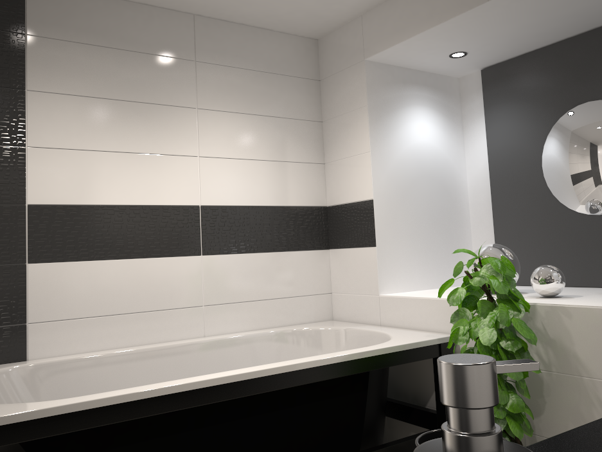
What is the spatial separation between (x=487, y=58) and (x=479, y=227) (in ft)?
3.54

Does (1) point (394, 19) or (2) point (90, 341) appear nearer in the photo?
(2) point (90, 341)

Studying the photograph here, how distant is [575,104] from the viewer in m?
3.16

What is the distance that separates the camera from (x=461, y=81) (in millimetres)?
3838

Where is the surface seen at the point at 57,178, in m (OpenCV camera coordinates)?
(-1.20, -0.23, 2.79)

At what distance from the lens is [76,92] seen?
2.86 meters

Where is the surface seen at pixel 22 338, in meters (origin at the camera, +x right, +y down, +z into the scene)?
(-1.29, 0.52, 2.66)

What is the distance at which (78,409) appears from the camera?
1830 millimetres

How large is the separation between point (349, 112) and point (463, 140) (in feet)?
2.85

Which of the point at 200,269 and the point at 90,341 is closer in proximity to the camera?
the point at 90,341

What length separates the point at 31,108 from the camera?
274 cm

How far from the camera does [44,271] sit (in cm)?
273

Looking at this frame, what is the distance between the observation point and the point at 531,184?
340 cm

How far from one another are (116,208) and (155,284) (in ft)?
1.47

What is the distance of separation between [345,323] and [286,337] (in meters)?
0.38

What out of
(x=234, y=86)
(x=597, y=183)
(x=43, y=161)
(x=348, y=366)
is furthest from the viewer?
(x=234, y=86)

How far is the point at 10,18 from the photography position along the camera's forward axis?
2.71m

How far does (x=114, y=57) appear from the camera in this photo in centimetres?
298

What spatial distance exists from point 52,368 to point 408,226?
2.10 metres

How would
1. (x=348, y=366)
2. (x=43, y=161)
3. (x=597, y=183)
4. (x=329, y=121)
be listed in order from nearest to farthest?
(x=348, y=366), (x=43, y=161), (x=597, y=183), (x=329, y=121)

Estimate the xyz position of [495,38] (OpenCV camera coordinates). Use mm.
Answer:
(1085, -1042, 3142)

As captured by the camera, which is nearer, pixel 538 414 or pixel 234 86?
pixel 538 414

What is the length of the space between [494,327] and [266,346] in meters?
1.42
